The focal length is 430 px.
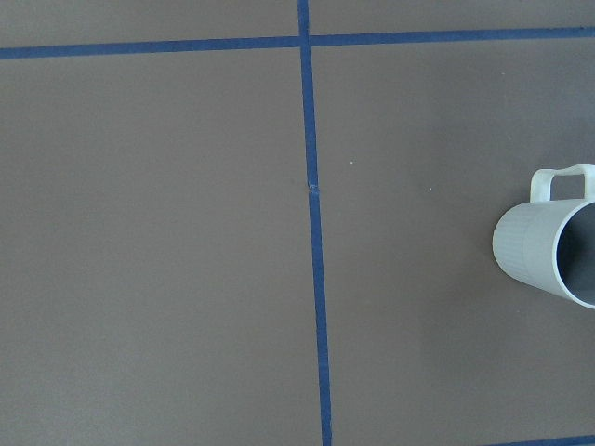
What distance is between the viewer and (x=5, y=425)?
0.394m

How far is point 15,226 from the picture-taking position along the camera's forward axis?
1.271ft

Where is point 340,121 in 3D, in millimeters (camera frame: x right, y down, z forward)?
(39, -96, 399)

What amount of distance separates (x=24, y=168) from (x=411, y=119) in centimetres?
35.4

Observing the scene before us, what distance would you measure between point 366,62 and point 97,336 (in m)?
0.353

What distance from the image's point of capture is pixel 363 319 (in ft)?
1.340

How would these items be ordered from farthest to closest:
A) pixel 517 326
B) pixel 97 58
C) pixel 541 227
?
pixel 517 326
pixel 97 58
pixel 541 227

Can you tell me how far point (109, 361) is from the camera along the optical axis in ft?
1.303

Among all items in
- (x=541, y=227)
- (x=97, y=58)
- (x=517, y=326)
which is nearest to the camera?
(x=541, y=227)

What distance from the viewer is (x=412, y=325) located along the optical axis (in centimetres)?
41.1

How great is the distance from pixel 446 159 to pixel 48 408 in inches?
17.12

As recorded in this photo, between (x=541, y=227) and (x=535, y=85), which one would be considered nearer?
(x=541, y=227)

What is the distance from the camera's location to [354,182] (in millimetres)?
402

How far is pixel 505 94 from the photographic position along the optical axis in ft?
1.331

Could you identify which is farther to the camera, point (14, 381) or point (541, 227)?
point (14, 381)

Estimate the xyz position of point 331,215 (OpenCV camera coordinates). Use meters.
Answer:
(0.031, -0.010, 0.403)

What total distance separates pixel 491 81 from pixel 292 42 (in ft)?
0.620

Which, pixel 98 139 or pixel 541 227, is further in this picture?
pixel 98 139

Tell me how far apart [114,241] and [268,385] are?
7.65 inches

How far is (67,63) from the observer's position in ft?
1.260

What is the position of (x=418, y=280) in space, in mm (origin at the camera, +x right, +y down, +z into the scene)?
(114, 52, 410)

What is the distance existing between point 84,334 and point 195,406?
0.401 feet

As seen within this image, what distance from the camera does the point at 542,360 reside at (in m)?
0.419
